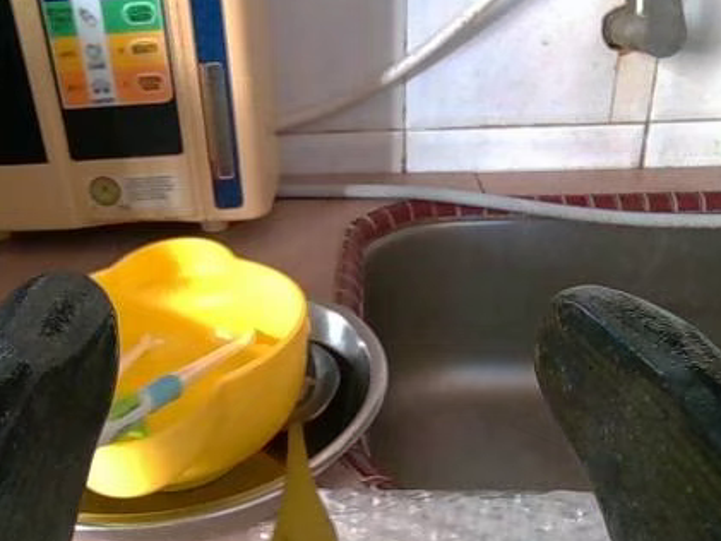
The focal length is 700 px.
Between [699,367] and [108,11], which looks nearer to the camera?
[699,367]

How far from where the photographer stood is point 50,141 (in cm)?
39.9

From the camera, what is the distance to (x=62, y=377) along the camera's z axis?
0.07 metres

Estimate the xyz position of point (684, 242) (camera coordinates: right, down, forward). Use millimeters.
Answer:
(225, -20, 504)

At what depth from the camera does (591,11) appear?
21.03 inches

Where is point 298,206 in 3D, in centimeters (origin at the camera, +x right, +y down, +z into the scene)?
(-4.7, -4.8, 51.4)

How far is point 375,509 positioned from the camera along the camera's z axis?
19.0 centimetres

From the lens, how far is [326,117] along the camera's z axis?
56.3cm

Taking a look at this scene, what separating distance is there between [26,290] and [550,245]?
0.46 m

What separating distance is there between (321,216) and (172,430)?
0.32 metres

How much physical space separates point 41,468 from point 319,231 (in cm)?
40.1

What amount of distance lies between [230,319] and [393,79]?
0.32 meters

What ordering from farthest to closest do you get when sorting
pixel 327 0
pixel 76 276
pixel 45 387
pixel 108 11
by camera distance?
1. pixel 327 0
2. pixel 108 11
3. pixel 76 276
4. pixel 45 387

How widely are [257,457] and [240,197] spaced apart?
224 mm

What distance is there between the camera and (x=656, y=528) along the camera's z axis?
0.257ft

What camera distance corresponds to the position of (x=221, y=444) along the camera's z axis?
0.21m

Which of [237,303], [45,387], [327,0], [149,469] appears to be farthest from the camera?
[327,0]

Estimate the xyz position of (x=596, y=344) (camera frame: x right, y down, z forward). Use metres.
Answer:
(0.030, 0.010, 0.092)

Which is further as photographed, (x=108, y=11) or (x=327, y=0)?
(x=327, y=0)

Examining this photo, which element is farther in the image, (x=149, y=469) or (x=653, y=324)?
(x=149, y=469)

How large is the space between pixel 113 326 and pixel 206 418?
11.4cm

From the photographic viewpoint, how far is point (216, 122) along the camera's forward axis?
403mm

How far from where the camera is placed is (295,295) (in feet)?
0.84
